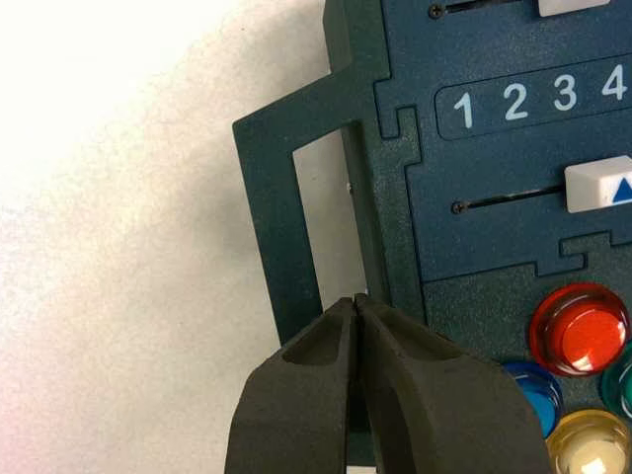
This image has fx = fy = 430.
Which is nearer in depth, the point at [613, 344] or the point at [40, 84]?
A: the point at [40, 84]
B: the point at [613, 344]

B

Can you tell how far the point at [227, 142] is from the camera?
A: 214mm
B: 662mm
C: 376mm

A

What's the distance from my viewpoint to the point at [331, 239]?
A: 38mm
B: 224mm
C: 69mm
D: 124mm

B

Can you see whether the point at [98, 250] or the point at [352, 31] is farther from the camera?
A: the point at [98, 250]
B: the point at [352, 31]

A

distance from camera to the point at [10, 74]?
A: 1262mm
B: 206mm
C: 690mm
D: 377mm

B

